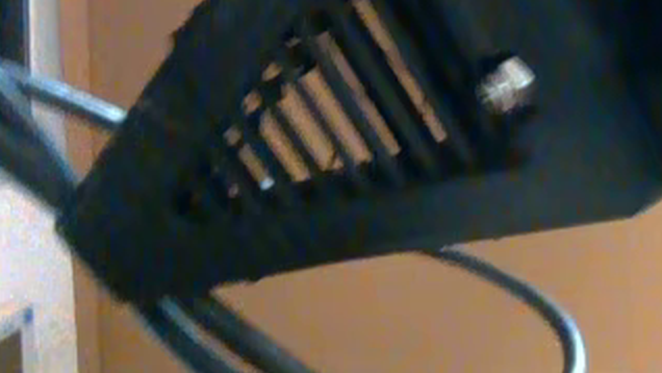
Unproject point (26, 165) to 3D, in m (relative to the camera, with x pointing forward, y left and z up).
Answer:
(0.116, 0.047, 0.003)

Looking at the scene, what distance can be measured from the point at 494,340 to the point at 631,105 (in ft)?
2.145

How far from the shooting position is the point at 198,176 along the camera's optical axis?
0.101m

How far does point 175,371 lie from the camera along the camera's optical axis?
0.757m

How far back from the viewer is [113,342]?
0.764 meters

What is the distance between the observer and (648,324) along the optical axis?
2.207 feet

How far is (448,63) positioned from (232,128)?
3.2cm

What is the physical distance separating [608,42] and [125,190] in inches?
2.67

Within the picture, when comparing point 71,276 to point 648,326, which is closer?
point 648,326

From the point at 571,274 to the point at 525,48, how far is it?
25.35 inches

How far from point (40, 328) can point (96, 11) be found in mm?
307

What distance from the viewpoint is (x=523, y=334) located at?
695 mm

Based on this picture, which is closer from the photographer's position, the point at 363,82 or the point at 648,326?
the point at 363,82

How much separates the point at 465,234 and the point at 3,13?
0.711m

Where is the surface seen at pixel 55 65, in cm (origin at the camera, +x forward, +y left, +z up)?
(71.9, 26.4, 11.7)

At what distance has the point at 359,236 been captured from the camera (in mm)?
97

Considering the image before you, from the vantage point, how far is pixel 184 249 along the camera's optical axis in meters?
0.100

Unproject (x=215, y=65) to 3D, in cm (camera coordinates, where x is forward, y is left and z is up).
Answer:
(9.3, 1.5, 1.6)

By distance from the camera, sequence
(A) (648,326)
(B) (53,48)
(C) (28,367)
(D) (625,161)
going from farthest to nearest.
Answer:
(B) (53,48) > (A) (648,326) > (C) (28,367) > (D) (625,161)

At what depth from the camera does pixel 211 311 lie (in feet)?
0.355

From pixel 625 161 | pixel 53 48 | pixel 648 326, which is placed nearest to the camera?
pixel 625 161

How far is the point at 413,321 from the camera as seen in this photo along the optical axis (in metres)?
0.711

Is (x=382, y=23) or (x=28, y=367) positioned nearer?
(x=382, y=23)
